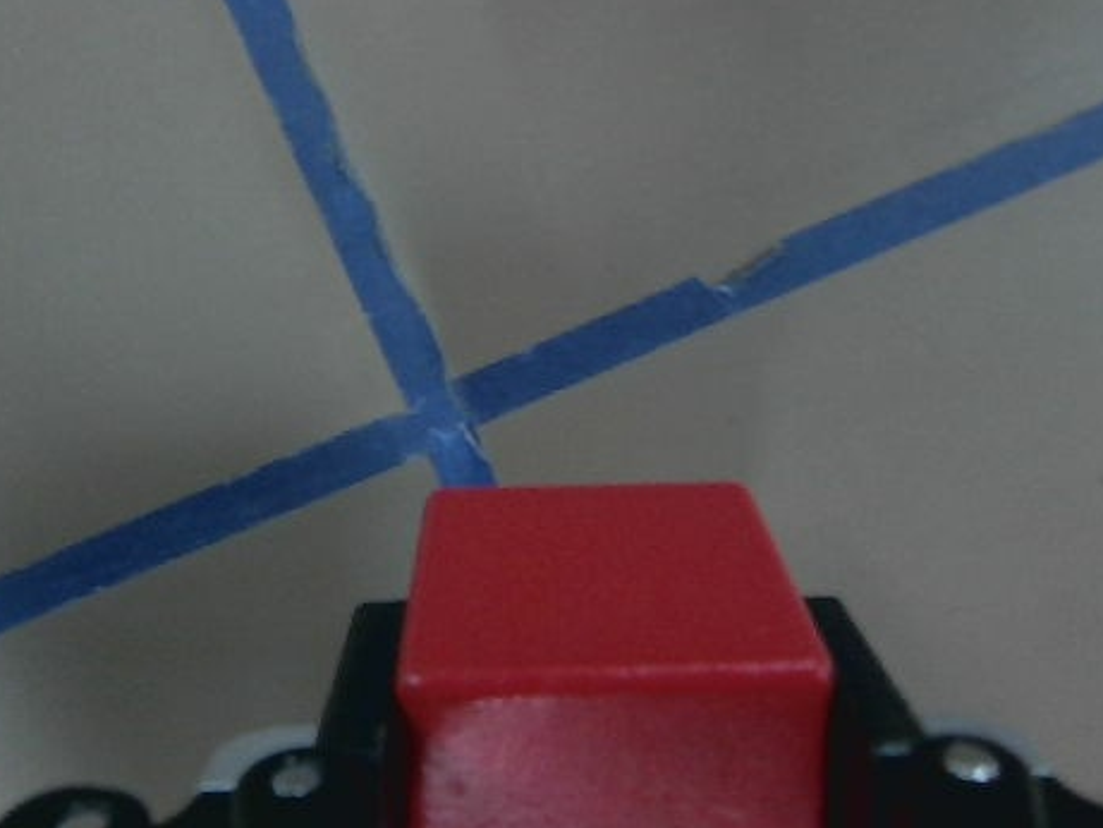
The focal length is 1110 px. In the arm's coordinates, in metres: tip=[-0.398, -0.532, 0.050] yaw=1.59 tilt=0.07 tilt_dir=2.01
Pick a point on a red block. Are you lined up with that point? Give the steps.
Red block: pixel (608, 642)
Where the gripper would land: (594, 660)
Offset right in the image: about -0.002 m
Offset up in the image: about 0.014 m
Image right, in the arm's axes = (cos(yaw), sin(yaw)) = (cos(1.59), sin(1.59)) = (-0.019, 1.000)
Image up, in the arm's axes = (-sin(yaw), cos(yaw)) = (-1.000, -0.019)
Move = offset right * image right + offset up * image up = -0.002 * (-0.019, 1.000) + 0.014 * (-1.000, -0.019) = (-0.014, -0.002) m
Target = tip + move = (-0.398, -0.532) + (-0.014, -0.002) = (-0.412, -0.534) m
Distance to move = sqrt((-0.014)^2 + (-0.002)^2) = 0.014 m
Lined up (within 0.02 m)? 0.014 < 0.02, so yes
